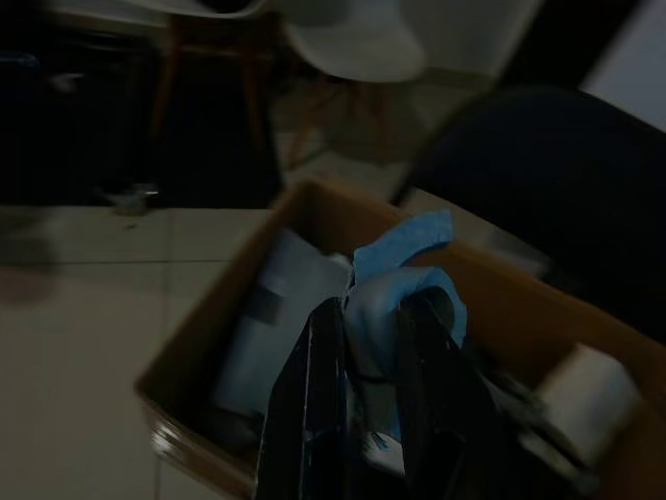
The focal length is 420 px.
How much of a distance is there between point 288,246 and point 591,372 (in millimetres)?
343

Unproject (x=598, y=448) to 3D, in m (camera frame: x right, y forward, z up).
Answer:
(0.262, 0.414, -0.204)

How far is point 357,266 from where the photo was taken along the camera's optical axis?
4.57 inches

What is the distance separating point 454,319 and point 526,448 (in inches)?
14.39

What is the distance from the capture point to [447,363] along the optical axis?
0.251 feet

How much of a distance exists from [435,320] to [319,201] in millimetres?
398

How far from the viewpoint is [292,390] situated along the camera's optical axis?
76 mm

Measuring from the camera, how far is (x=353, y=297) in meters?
0.099

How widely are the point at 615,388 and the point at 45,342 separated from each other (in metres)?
0.981

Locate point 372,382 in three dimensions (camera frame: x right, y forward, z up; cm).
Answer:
(0.8, 9.4, -3.1)

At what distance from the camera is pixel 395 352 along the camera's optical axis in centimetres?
8.9

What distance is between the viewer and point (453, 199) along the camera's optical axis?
1.742 ft

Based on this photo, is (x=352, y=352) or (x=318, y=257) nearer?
(x=352, y=352)

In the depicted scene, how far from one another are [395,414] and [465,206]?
0.470m

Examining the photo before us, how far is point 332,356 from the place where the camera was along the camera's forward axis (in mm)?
80

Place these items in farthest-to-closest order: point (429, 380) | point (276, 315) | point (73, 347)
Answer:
point (73, 347)
point (276, 315)
point (429, 380)

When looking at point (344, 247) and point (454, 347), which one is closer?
point (454, 347)

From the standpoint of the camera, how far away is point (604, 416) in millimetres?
419

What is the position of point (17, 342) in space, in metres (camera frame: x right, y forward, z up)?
(-0.643, 0.848, -0.204)

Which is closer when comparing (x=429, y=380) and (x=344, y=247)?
(x=429, y=380)

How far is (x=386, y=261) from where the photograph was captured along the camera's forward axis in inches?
4.58

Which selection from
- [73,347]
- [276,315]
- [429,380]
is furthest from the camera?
[73,347]

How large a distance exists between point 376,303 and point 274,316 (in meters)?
0.319
